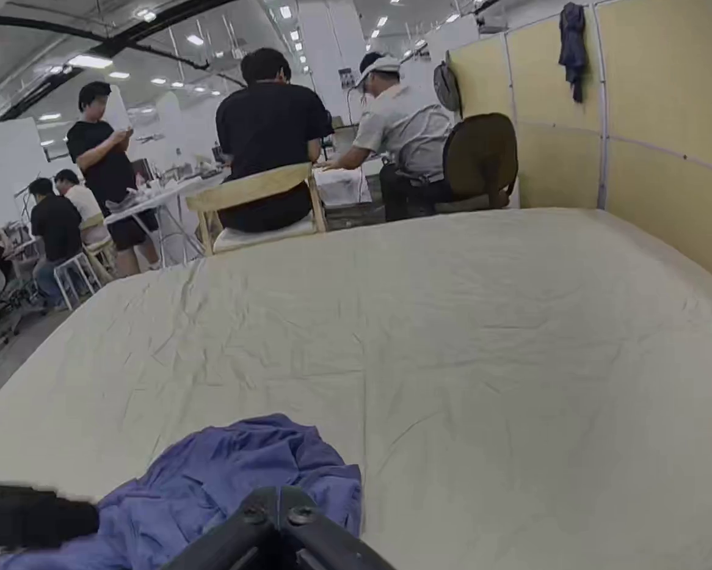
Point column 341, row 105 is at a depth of 5944 mm.
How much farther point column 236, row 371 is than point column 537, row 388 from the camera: 119 mm.
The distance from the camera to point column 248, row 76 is 1371 mm.
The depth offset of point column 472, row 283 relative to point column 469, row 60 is -1846 mm.
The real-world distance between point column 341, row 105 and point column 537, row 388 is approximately 6511 mm.
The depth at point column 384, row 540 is 281 mm.
